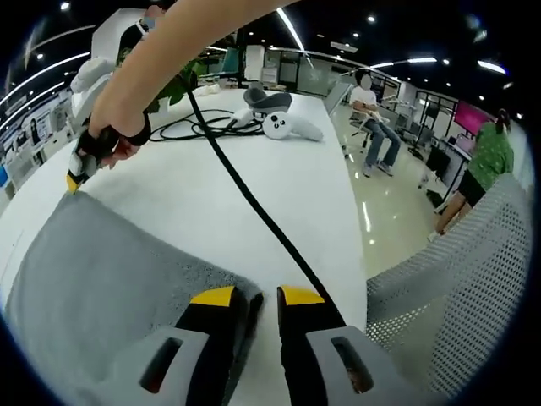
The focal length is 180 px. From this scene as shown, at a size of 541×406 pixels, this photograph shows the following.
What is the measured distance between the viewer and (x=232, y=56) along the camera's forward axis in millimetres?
1091

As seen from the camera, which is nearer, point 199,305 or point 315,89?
point 199,305

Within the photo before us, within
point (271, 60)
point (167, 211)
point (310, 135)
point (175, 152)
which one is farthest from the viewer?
point (271, 60)

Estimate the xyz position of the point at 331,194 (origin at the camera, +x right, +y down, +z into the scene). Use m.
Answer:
(0.091, -0.015, 0.234)

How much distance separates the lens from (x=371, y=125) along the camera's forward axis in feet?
5.751

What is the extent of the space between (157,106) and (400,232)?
6.537 ft

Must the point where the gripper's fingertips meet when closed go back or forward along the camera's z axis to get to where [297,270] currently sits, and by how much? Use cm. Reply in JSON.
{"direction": "forward", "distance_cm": 2.2}

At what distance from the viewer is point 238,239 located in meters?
0.167

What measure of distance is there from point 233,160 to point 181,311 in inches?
9.15

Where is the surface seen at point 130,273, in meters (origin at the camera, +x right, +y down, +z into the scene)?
(-0.122, 0.061, 0.121)

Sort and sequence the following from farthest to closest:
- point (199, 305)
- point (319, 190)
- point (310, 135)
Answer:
1. point (310, 135)
2. point (319, 190)
3. point (199, 305)

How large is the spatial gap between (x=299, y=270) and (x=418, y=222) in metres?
2.213

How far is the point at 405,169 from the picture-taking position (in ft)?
8.248

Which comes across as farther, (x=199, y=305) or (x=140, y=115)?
(x=140, y=115)

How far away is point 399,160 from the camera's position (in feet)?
9.208

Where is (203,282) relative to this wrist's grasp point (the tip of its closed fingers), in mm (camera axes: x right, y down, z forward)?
(-47, 11, 5)

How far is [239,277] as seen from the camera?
137 millimetres

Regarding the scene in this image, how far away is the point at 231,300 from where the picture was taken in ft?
0.293

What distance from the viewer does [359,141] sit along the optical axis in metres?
2.890

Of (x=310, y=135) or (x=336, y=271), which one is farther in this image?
(x=310, y=135)

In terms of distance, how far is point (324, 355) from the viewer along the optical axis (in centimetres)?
4.3

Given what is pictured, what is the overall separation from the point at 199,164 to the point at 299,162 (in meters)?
0.164

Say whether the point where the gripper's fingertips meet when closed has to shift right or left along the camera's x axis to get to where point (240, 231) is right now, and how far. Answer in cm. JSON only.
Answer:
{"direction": "left", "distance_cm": 2.2}

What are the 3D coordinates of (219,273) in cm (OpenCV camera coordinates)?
(-3.8, 5.6, 13.8)

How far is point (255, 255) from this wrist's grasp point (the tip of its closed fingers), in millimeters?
32

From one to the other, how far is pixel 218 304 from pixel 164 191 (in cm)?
18.2

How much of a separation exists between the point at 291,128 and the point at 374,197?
1846mm
